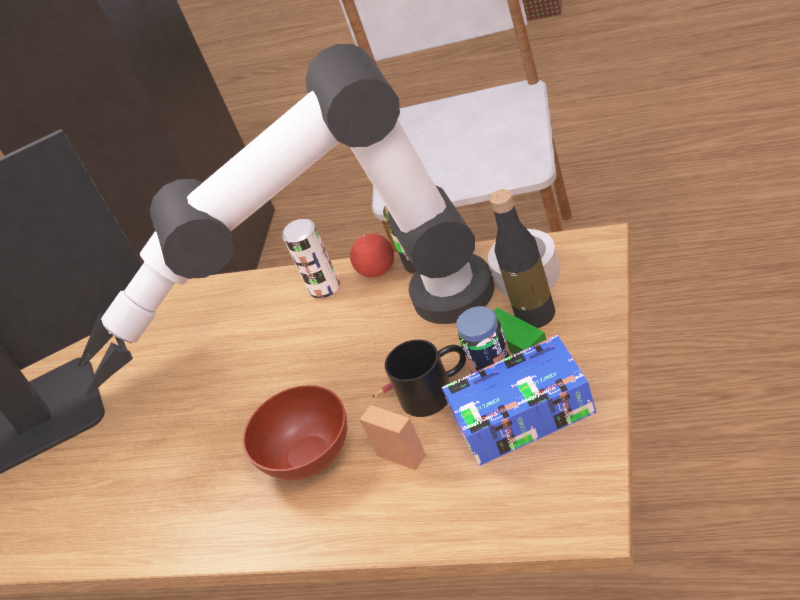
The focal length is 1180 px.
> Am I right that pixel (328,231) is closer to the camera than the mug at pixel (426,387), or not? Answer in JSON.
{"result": false}
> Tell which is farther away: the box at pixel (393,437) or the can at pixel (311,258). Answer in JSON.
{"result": "can"}
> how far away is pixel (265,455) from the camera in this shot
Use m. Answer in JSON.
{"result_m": 1.66}
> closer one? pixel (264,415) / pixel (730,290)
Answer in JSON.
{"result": "pixel (264,415)"}
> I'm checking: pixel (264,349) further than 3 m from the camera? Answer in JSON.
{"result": false}
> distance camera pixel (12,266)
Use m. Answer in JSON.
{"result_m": 1.72}
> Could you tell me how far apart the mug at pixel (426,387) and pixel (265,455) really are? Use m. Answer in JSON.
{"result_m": 0.25}
